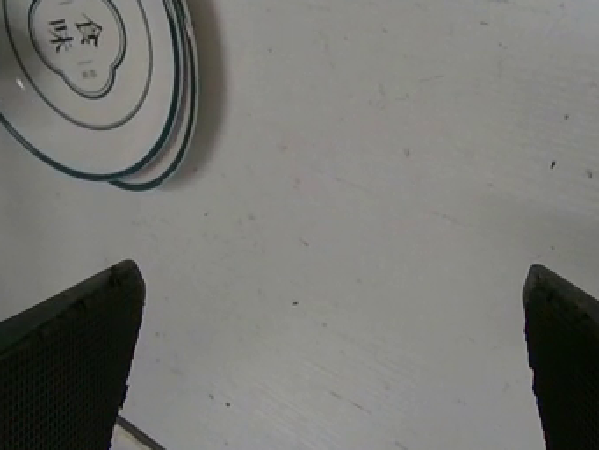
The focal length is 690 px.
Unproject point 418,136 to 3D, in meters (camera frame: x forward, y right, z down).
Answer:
(0.293, 0.052, -0.038)

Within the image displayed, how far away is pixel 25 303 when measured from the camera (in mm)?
687

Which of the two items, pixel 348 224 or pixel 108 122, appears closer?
pixel 348 224

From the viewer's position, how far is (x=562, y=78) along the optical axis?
0.239 metres

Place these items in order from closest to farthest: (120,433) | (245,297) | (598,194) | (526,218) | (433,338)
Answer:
(598,194)
(526,218)
(433,338)
(245,297)
(120,433)

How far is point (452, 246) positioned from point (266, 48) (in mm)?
133

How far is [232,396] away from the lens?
47.9cm

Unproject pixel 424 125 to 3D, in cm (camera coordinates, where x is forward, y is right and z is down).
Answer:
(28.9, 5.3, -4.2)

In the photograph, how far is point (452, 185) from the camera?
29.0cm

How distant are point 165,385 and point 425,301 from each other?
0.941 ft

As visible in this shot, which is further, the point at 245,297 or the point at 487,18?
the point at 245,297

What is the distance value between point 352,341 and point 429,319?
0.194 feet

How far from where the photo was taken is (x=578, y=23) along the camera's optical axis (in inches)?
9.00

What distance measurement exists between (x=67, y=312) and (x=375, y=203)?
221mm

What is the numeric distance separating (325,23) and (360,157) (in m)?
0.063

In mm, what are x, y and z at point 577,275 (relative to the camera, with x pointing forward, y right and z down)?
(263, 109, 20)

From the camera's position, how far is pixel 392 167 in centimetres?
30.9

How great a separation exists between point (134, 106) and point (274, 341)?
0.164 meters

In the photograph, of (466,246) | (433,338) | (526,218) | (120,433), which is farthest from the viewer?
(120,433)

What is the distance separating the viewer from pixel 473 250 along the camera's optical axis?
0.294 metres

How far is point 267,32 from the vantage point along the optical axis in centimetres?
33.4

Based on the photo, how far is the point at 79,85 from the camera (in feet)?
1.486

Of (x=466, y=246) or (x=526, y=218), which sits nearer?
(x=526, y=218)
